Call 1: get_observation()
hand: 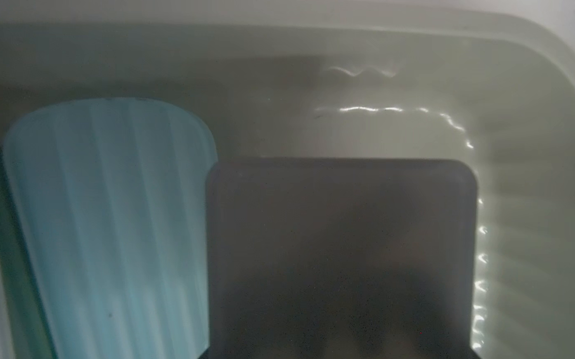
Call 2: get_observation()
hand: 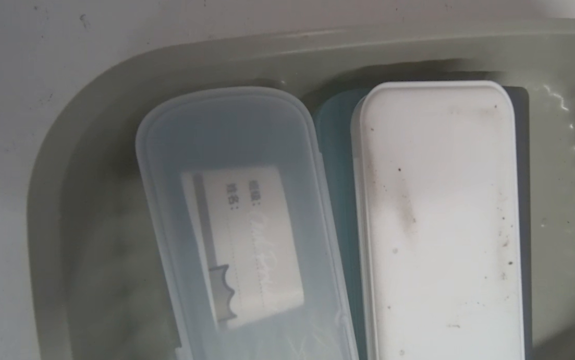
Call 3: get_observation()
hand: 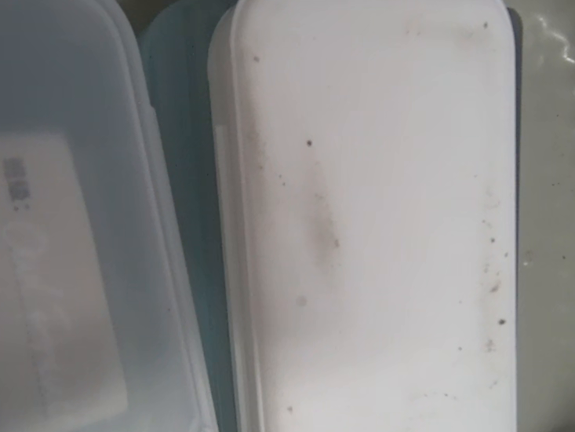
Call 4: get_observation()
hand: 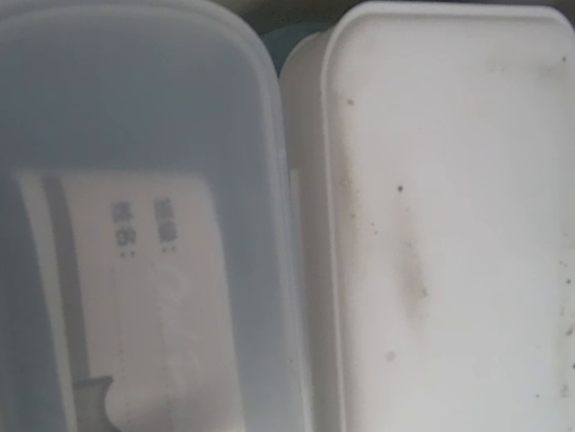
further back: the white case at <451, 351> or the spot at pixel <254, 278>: The white case at <451, 351>
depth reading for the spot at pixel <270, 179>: 14.0cm
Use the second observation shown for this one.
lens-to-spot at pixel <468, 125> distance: 18.4cm
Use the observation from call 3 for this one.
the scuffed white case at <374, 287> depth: 16.2cm
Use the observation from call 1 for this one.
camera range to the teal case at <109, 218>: 12.4cm
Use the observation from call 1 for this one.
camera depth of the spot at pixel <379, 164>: 7.5cm
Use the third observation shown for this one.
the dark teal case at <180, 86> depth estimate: 14.5cm
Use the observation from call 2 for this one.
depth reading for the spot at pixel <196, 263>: 16.2cm
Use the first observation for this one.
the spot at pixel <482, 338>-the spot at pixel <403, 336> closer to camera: The spot at pixel <403, 336>
